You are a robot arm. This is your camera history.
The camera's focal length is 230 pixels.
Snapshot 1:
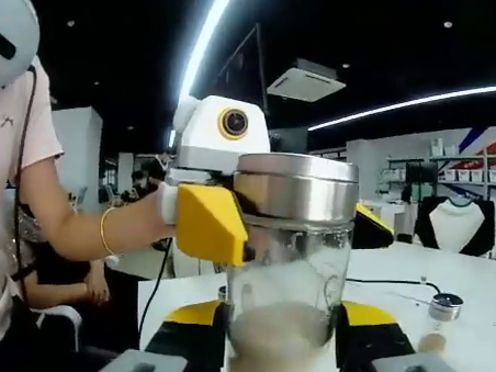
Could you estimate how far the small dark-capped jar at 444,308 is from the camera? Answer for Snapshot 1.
around 0.6 ft
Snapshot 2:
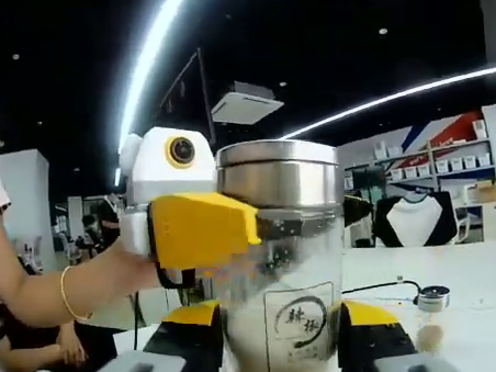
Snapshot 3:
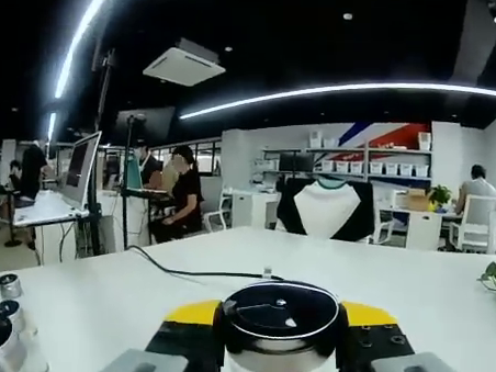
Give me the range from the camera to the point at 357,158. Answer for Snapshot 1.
around 18.5 ft
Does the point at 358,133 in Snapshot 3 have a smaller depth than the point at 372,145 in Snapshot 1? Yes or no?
yes
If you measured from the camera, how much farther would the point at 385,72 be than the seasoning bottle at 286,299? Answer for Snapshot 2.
around 8.7 ft
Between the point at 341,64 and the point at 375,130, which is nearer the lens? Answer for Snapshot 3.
the point at 341,64
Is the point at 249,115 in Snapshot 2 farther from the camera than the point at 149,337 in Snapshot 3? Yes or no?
yes
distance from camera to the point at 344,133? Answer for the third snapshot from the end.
around 18.2 ft
